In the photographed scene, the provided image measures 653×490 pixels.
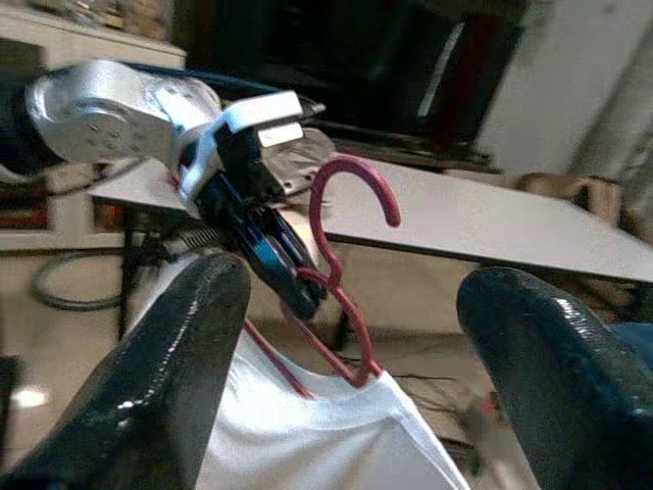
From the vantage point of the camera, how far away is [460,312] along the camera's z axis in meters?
0.101

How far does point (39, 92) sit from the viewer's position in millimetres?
311

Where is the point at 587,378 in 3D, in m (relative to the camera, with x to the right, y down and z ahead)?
(0.039, 0.021, 0.062)

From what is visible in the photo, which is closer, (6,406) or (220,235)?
(220,235)

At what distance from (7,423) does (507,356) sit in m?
1.244

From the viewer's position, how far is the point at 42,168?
0.344 m

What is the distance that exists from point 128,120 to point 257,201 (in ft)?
0.417

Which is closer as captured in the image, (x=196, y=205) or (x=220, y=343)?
(x=220, y=343)

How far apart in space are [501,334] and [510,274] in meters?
0.013

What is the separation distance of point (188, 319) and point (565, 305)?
2.60 inches

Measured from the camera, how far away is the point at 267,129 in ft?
0.874

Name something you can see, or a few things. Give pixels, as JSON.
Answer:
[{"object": "hanger hook", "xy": [350, 164]}]

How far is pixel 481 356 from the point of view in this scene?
0.308ft

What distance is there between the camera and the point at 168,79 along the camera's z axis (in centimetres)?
32.9

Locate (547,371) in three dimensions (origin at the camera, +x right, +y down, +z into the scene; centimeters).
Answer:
(3.7, 2.2, 6.9)

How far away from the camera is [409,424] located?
0.820ft

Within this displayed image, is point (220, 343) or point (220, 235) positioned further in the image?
point (220, 235)

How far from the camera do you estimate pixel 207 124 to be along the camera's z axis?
316mm
